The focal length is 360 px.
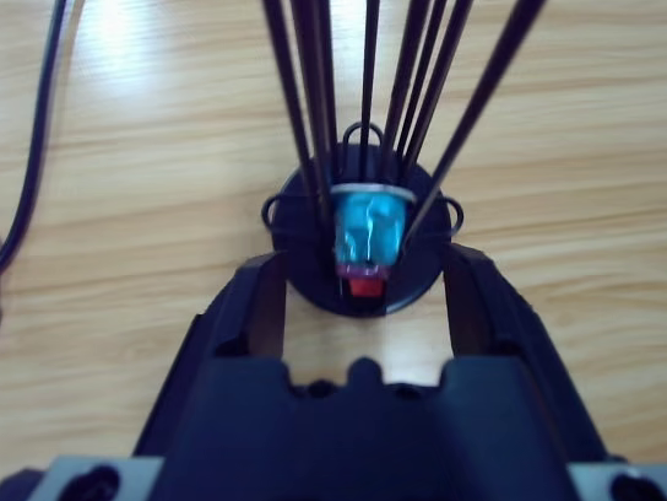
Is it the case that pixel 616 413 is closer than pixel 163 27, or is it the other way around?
pixel 616 413

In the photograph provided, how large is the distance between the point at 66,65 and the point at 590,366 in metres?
0.395

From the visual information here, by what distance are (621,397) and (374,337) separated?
153mm

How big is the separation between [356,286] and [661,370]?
19.9cm

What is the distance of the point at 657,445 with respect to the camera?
191 mm

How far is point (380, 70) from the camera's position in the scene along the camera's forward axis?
0.262 meters

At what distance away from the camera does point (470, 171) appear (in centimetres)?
24.0

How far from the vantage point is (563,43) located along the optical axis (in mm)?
264

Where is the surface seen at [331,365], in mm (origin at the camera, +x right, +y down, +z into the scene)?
(-1, 67, 211)

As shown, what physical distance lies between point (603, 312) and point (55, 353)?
32.9 cm

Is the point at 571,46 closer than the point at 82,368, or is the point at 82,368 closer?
the point at 82,368

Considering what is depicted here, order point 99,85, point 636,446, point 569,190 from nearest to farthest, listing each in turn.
point 636,446, point 569,190, point 99,85

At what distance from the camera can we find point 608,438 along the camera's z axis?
19.3cm

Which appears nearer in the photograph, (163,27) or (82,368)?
(82,368)

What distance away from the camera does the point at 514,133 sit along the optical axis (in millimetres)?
247

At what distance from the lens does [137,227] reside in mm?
235

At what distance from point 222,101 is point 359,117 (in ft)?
0.304

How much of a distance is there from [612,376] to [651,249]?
89 mm

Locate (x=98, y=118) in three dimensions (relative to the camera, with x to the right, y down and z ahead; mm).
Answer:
(-153, -86, 256)

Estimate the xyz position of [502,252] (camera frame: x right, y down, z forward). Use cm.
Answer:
(10.8, 0.1, 22.5)

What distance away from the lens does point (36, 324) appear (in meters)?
0.221

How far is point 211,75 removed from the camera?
263 mm

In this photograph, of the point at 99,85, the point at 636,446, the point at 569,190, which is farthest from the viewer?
the point at 99,85
